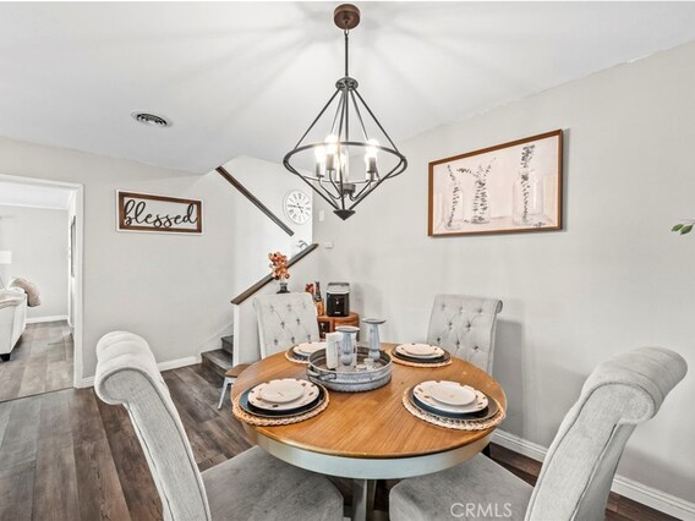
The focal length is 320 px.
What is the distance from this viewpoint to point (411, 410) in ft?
3.82

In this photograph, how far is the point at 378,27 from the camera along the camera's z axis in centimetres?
151

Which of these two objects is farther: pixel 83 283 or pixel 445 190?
pixel 83 283

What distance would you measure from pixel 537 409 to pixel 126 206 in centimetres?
415

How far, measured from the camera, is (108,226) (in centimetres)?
330

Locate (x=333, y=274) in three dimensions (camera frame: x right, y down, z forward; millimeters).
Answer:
(-158, 157, 3534)

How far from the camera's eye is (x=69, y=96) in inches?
82.2

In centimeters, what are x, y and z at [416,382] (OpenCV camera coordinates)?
(31, 55, 145)

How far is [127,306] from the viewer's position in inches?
135

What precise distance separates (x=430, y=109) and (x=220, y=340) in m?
3.58

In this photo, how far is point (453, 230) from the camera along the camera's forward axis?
97.4 inches

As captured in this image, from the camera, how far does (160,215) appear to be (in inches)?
143

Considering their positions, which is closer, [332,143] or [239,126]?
[332,143]

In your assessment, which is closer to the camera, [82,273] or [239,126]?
[239,126]

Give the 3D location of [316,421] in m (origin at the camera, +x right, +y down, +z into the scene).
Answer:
(-0.11, 0.55, 1.09)

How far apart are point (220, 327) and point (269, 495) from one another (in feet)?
10.9

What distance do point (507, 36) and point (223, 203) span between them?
3.56 metres

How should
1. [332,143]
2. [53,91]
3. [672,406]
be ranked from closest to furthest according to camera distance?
[332,143], [672,406], [53,91]

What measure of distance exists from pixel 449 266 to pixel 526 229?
0.62 meters

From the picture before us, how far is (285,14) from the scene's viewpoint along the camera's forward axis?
4.66 ft

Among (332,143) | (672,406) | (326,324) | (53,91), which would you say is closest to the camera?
(332,143)

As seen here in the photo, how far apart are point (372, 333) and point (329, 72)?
1.51 meters

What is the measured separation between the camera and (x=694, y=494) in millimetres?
1575
